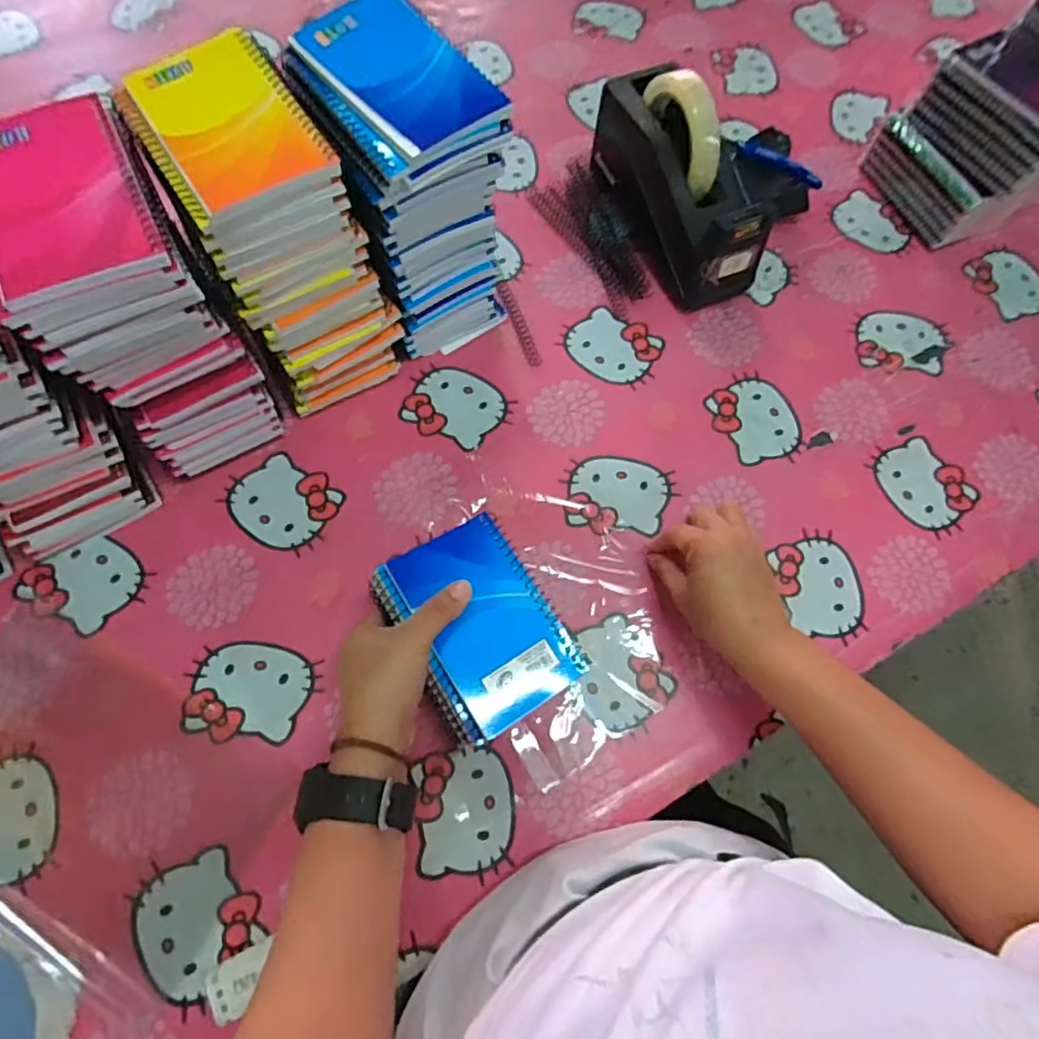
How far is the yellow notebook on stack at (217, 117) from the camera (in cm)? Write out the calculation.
Edge pixels: (172, 54), (265, 195)
Physical span ≈ 10.2 cm
Span in pixels = √((265 - 172)² + (195 - 54)²) = 169 px
Focal length ≈ 610 px
Distance = focal length · physical span / span in pixels = 610 · 10.2 / 169 = 36.8 cm
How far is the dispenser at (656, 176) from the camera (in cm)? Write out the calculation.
Edge pixels: (613, 78), (743, 293)
Physical span ≈ 22.6 cm
Span in pixels = √((743 - 613)² + (293 - 78)²) = 251 px
Distance = focal length · physical span / span in pixels = 610 · 22.6 / 251 = 54.9 cm
